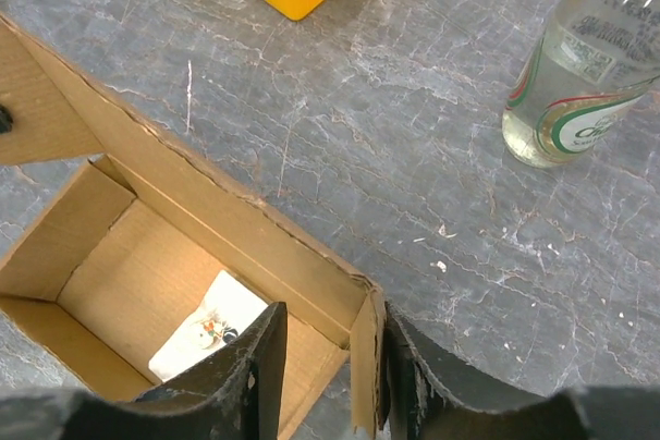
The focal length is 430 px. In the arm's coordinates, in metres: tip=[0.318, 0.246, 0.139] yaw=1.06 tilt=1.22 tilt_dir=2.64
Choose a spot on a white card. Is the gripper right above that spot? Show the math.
White card: at (229, 307)
Where the gripper would land: (337, 355)
Offset right in the picture ≈ -0.067 m
Offset up in the picture ≈ 0.029 m
Picture right, in the arm's axes = (cos(yaw), sin(yaw)) = (cos(1.06), sin(1.06)) = (0.489, 0.872)
Picture up, in the arm's axes = (-sin(yaw), cos(yaw)) = (-0.872, 0.489)
Move = offset right × picture right + offset up × picture up = -0.067 × (0.489, 0.872) + 0.029 × (-0.872, 0.489) = (-0.058, -0.044) m
New position = tip + move = (0.318, 0.246) + (-0.058, -0.044) = (0.260, 0.202) m
Distance to move = √((-0.058)² + (-0.044)²) = 0.073 m
Lined up (within 0.02 m)? 0.073 ≥ 0.02, so no
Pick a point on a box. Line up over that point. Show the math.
Box: at (123, 255)
Where the gripper would land: (337, 355)
Offset right in the picture ≈ -0.142 m
Offset up in the picture ≈ 0.067 m
Picture right, in the arm's axes = (cos(yaw), sin(yaw)) = (cos(1.06), sin(1.06)) = (0.489, 0.872)
Picture up, in the arm's axes = (-sin(yaw), cos(yaw)) = (-0.872, 0.489)
Move = offset right × picture right + offset up × picture up = -0.142 × (0.489, 0.872) + 0.067 × (-0.872, 0.489) = (-0.128, -0.091) m
New position = tip + move = (0.318, 0.246) + (-0.128, -0.091) = (0.190, 0.155) m
Distance to move = √((-0.128)² + (-0.091)²) = 0.157 m
Already lined up (within 0.02 m)? 0.157 ≥ 0.02, so no
